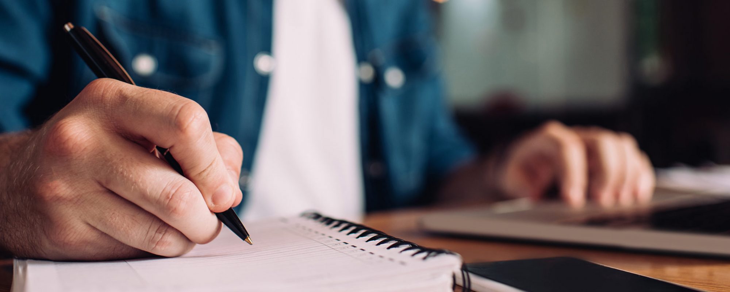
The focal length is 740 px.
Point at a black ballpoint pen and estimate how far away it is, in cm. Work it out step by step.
Location: (118, 73)
Edge pixels: (68, 22), (249, 244)
Apparent span = √((249 - 68)² + (244 - 22)²) = 286 px
Real span ≈ 13.0 cm
Distance = focal length · real span / apparent span = 740 · 13.0 / 286 = 33.6 cm
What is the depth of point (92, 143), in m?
0.30
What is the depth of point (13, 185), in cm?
31.7
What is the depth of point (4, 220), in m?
0.33
